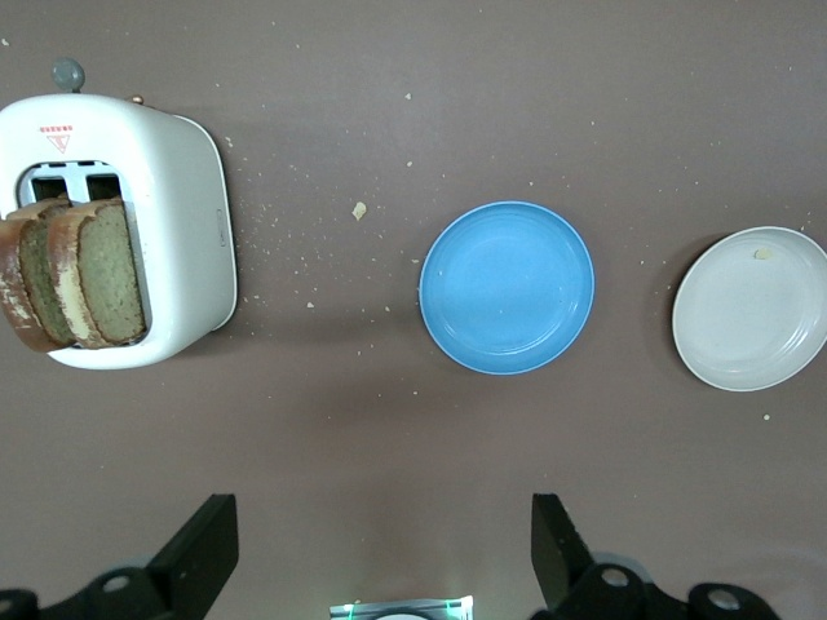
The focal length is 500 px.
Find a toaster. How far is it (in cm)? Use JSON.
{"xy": [84, 147], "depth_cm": 38.4}
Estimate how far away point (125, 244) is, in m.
0.396
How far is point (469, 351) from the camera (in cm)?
59.5
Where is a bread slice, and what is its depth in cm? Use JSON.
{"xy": [91, 246], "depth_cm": 35.2}
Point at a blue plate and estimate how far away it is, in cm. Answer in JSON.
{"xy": [507, 283], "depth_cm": 58.3}
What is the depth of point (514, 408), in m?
0.623
